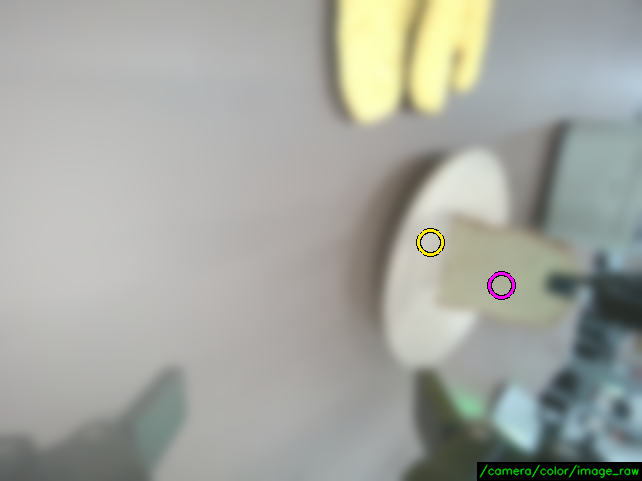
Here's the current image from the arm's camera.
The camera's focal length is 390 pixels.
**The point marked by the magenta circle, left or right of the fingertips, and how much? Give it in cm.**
right: 22.1

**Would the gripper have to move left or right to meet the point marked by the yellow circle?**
right

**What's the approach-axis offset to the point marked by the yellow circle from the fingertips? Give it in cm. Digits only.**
36.1

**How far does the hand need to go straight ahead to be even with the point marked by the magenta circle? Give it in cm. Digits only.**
29.9

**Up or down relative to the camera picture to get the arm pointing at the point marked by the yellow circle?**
up

